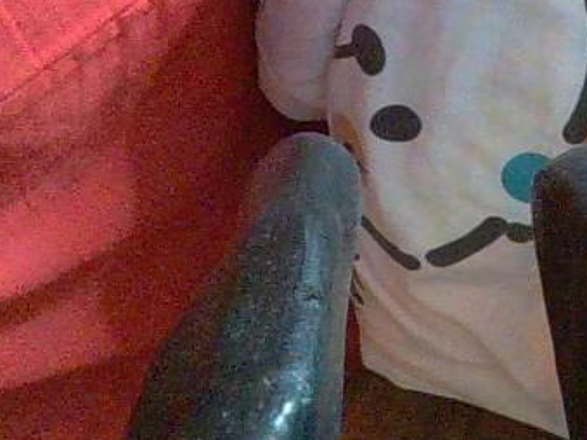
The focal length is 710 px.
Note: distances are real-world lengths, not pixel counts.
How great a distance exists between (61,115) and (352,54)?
12.3 cm

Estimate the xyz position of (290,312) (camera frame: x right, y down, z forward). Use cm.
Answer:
(0.0, 0.8, 6.5)

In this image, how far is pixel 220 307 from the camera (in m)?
0.07

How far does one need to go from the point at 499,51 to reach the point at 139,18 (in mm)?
131

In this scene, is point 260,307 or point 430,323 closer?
point 260,307

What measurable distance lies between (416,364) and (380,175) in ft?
0.41

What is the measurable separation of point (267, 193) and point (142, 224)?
230 millimetres

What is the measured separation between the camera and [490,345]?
0.33 metres

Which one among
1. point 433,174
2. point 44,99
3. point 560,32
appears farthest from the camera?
point 433,174

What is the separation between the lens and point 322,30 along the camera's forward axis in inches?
11.89

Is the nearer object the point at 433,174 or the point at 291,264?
the point at 291,264

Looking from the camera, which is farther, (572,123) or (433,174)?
(433,174)

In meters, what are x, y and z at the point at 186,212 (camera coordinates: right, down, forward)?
(-0.049, -0.004, 0.337)

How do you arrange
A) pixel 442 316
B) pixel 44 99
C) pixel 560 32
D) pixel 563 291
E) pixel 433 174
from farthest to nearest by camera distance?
pixel 442 316
pixel 433 174
pixel 560 32
pixel 44 99
pixel 563 291

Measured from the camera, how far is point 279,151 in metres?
0.10

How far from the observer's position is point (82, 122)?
23.9 cm

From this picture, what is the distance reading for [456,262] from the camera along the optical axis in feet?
1.05

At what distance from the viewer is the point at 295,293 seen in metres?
0.07

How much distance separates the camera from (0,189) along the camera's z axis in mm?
226

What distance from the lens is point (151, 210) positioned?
12.27 inches

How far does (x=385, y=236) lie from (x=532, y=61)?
11.6 cm

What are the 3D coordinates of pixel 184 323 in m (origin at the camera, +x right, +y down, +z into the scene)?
(-0.010, 0.009, 0.069)

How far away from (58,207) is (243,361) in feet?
0.69
